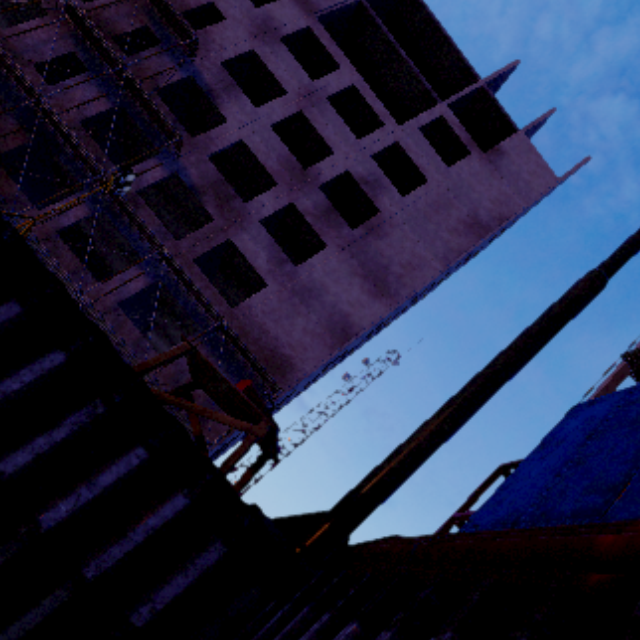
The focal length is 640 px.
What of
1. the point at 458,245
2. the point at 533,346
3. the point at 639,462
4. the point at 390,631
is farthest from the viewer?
the point at 458,245

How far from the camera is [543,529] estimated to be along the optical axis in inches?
129

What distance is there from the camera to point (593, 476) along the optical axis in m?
18.1

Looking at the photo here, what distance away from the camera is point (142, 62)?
34.7m

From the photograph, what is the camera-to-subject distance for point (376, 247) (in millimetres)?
34986

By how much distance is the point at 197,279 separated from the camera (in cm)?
3161

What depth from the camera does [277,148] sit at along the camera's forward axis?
3528 centimetres

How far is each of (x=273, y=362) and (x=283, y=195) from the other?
9.01m

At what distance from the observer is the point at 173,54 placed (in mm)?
35371

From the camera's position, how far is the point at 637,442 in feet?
58.8

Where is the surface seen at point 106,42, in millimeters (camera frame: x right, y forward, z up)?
(-9269, 32452, 12286)

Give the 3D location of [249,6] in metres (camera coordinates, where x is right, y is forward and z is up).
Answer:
(-3.40, 37.78, 16.73)

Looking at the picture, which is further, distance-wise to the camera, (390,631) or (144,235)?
(144,235)

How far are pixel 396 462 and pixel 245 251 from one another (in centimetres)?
2683

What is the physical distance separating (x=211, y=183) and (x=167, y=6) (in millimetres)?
8852

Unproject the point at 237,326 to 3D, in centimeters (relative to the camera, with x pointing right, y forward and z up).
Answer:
(-365, 3133, -53)

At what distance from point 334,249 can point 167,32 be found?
537 inches

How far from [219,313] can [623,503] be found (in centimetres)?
2132

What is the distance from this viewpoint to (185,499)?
5326mm

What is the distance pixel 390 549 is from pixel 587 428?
20294mm

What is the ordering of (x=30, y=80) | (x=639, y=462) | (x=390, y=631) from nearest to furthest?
(x=390, y=631) → (x=639, y=462) → (x=30, y=80)

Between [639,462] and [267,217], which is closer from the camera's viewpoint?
[639,462]

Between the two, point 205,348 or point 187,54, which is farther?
point 187,54
